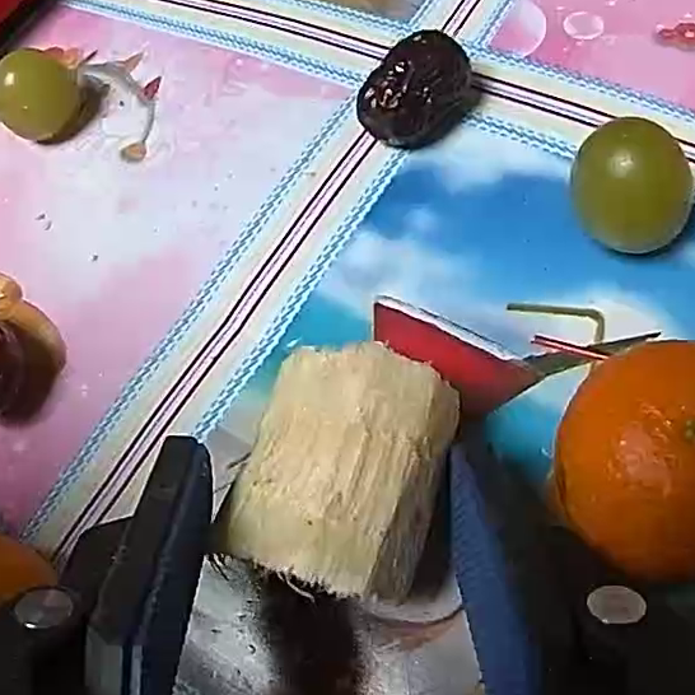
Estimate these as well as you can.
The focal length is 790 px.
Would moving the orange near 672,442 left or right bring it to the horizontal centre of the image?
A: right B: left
B
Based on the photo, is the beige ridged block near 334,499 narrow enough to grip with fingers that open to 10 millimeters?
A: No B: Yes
A
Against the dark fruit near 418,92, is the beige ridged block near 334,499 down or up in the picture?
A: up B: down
B
